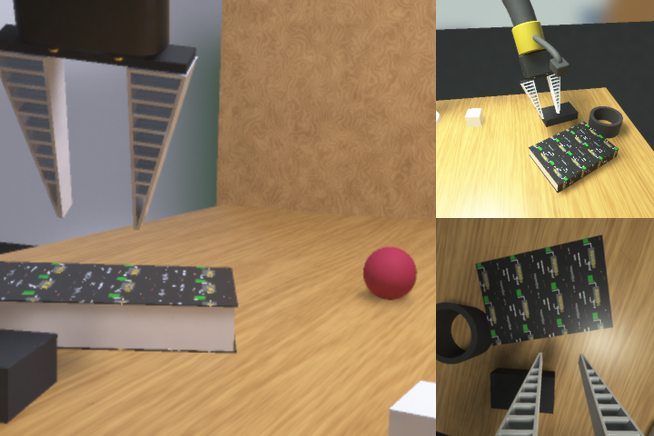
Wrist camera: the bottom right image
In the real scene, the book at (546, 292) and the box at (511, 384) are separated by 6 inches, point to point.
The spot at pixel (542, 307) lies at roughly 8 inches from the camera.
Of the spot at pixel (454, 302) and the box at (511, 384), the one farther from the camera is the spot at pixel (454, 302).
